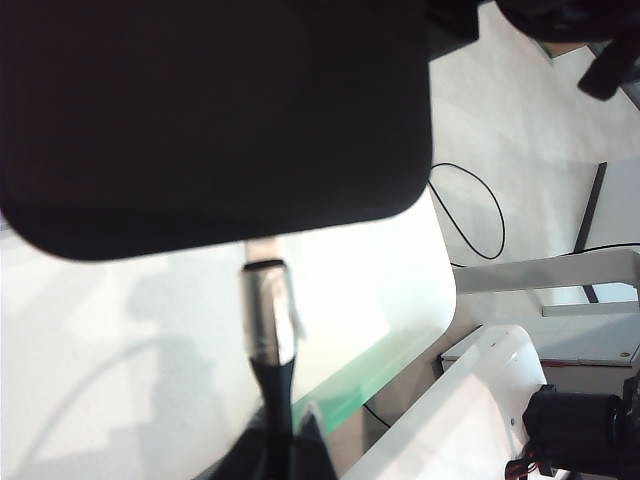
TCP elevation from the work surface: 16.7 cm.
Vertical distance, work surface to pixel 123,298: 0.0 cm.
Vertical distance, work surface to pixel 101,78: 18.5 cm.
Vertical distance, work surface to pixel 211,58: 18.9 cm.
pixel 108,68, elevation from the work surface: 18.6 cm.
